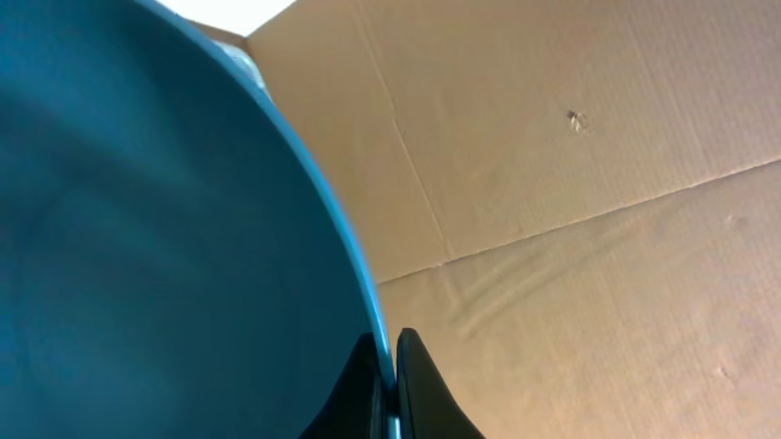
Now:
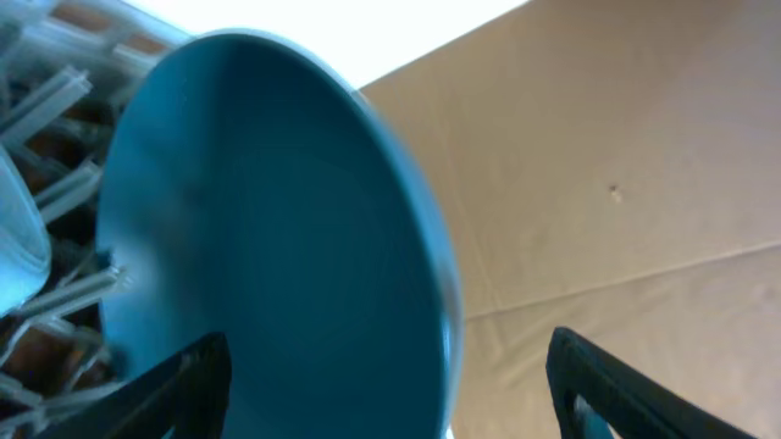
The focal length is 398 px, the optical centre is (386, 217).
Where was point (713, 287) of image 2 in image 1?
[680, 220]
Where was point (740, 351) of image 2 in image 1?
[705, 287]
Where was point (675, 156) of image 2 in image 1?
[642, 69]
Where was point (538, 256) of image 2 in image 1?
[491, 199]
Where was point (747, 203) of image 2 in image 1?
[723, 120]
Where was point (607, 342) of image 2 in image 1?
[566, 286]
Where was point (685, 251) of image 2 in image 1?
[651, 182]
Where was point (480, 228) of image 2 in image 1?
[425, 172]
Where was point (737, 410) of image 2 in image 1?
[698, 345]
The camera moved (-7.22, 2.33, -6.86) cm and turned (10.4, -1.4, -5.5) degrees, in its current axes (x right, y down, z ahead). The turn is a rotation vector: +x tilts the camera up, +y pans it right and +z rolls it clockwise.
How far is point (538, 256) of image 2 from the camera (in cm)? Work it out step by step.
In image 1: (491, 199)
Lens distortion: small
Corrected for the turn = (491, 199) rotated by (-10.4, 1.4, 5.5) degrees = (500, 282)
Parallax in x = 500 - 538 = -38 px
Pixels from centre = 500 - 386 = 114 px
Depth = (focal length * move right - pixels from centre * move ahead) / parallax = (398 * (-7.22) - 114 * (-6.86)) / (-38) = (-2873.56 - (-782.04)) / (-38) = -2091.52 / (-38) = 55.0 cm
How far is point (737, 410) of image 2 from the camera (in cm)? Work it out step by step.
In image 1: (698, 345)
Lens distortion: small
Corrected for the turn = (698, 345) rotated by (-10.4, 1.4, 5.5) degrees = (724, 469)
Parallax in y = 469 - 410 = 59 px
Pixels from centre = 469 - 217 = 252 px
Depth = (focal length * move down - pixels from centre * move ahead) / parallax = (398 * 2.33 - 252 * (-6.86)) / 59 = (927.34 - (-1728.72)) / 59 = 2656.06 / 59 = 45.0 cm
